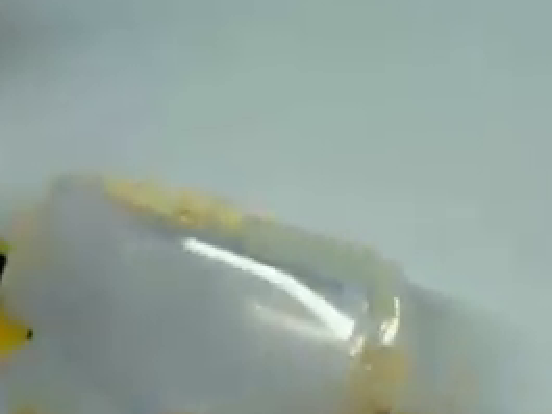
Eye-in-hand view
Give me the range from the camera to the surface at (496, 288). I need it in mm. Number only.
171
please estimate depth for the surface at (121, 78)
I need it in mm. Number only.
317
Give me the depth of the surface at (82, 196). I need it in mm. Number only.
287
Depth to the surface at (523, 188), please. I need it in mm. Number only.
180
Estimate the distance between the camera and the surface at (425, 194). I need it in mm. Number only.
198
